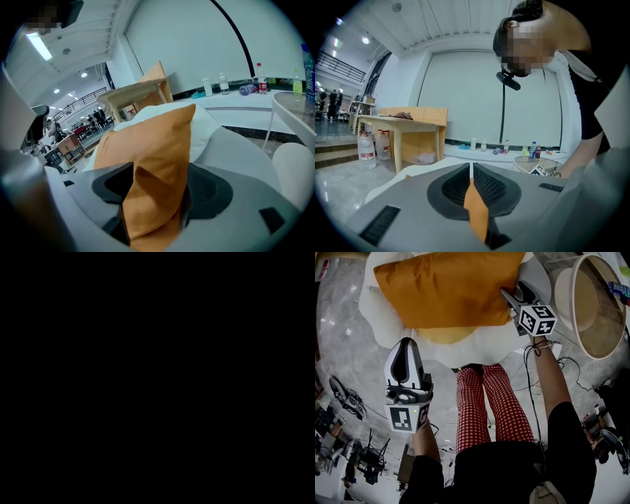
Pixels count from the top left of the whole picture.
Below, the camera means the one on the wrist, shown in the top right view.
closer one? pixel (x=420, y=165) / pixel (x=429, y=63)
pixel (x=420, y=165)
closer one? pixel (x=419, y=133) / pixel (x=493, y=90)
pixel (x=419, y=133)
How far into the scene is pixel (x=525, y=121), counting from the camera? Round it.
122cm
